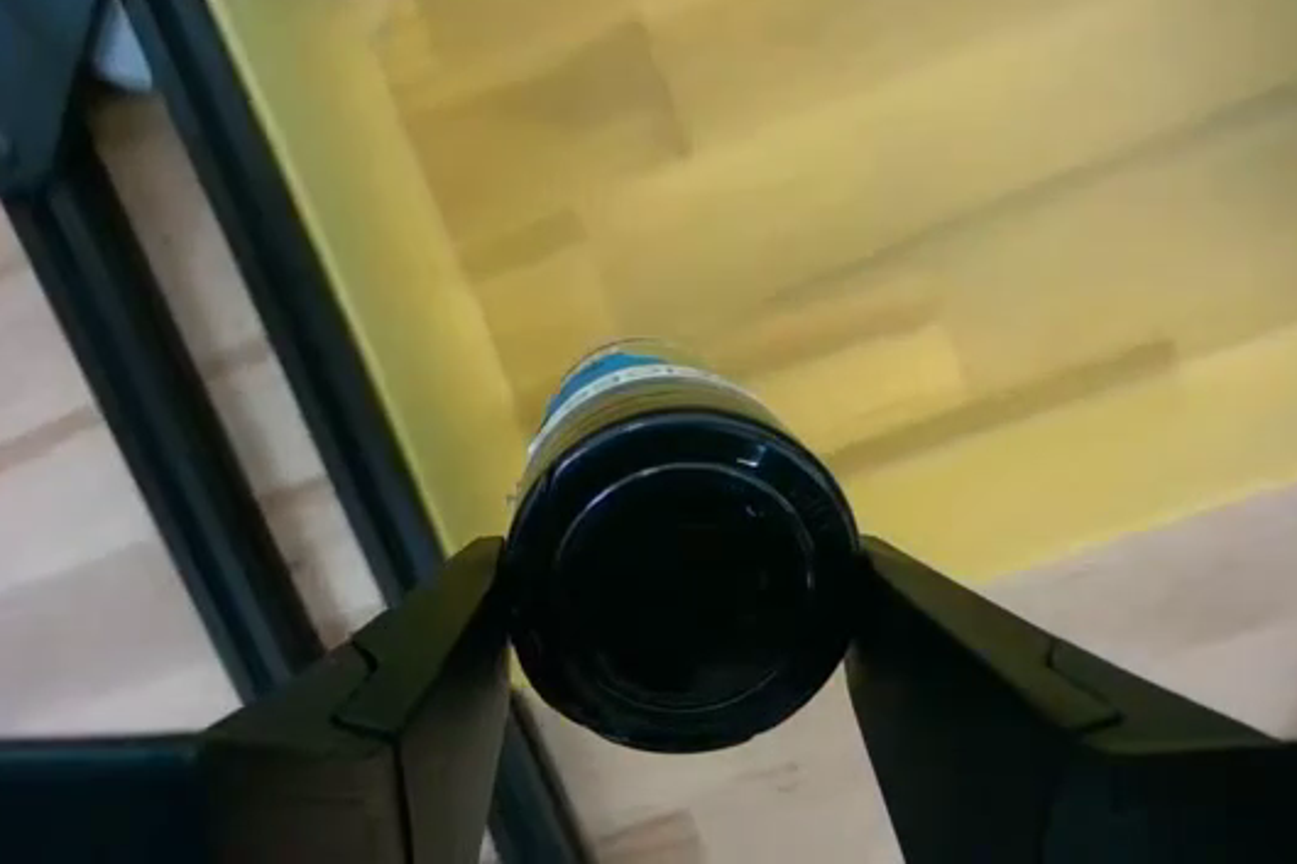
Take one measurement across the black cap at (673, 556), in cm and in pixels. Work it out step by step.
True size: about 4.0 cm
Endpoints: (514, 516), (846, 601)
Size in pixels = sqrt((846 - 514)^2 + (601 - 516)^2) = 343 px
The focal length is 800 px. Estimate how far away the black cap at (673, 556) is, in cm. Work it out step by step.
Distance = focal length * true size / size in pixels = 800 * 4.0 / 343 = 9.3 cm
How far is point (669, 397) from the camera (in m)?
0.096
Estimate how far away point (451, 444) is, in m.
0.222
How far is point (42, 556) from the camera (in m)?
0.248
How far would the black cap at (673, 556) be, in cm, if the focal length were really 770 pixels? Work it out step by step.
Distance = focal length * true size / size in pixels = 770 * 4.0 / 343 = 9.0 cm
